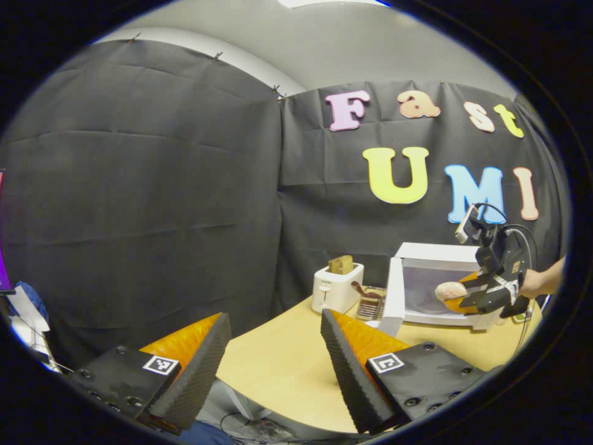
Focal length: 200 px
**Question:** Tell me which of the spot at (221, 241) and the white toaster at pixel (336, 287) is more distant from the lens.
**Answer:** spot at (221, 241)

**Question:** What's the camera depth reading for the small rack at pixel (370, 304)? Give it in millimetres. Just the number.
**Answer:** 580

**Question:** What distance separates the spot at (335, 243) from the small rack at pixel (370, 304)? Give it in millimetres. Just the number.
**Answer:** 503

